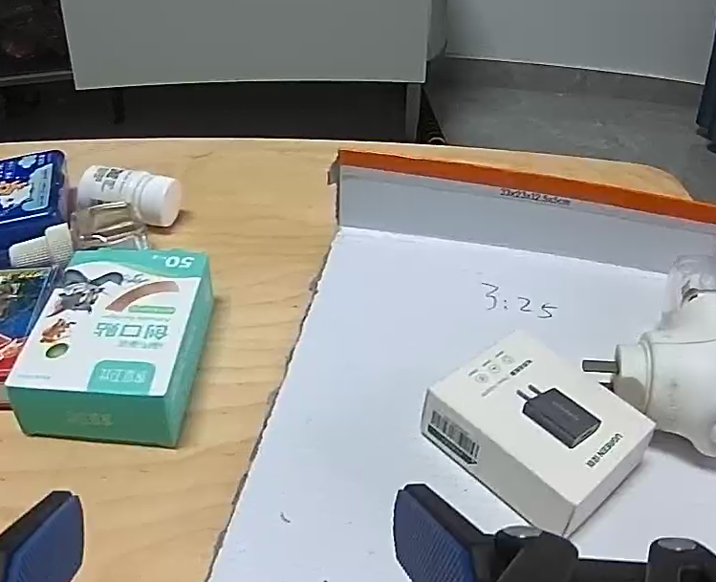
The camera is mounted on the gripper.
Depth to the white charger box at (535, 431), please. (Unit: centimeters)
around 25.6 centimeters
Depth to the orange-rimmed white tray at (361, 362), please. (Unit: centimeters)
around 32.3 centimeters
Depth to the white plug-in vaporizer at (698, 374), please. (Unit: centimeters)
around 26.2 centimeters
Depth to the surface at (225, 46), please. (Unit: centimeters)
around 110.7 centimeters
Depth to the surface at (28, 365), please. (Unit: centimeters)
around 26.8 centimeters
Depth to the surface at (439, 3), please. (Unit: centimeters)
around 122.2 centimeters
